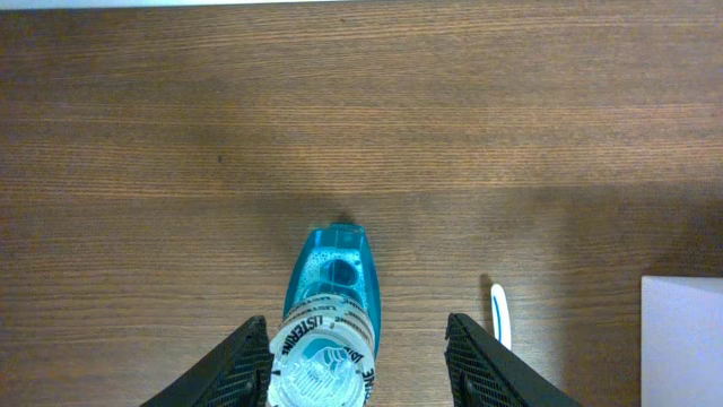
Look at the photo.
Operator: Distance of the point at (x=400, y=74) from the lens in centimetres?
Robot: 28.1 centimeters.
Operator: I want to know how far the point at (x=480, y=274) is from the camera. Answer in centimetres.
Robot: 27.3 centimeters.
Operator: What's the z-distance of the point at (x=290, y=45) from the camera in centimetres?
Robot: 28.2 centimeters.
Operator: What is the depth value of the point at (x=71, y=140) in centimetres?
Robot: 27.8 centimeters.
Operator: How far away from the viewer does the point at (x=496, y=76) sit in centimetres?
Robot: 28.1 centimeters.
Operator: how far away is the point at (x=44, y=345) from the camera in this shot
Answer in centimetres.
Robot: 27.0 centimeters.
